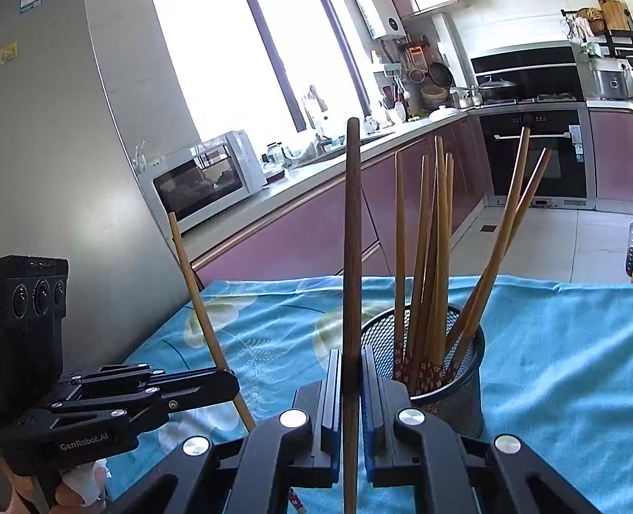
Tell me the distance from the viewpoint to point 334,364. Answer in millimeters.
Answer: ~105 mm
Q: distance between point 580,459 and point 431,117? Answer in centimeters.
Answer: ~210.8 cm
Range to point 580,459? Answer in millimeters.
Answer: ~121 mm
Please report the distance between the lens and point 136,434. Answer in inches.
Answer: ~4.3 in
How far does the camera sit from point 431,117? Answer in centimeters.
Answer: ~183.9 cm
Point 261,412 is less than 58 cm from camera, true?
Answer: Yes
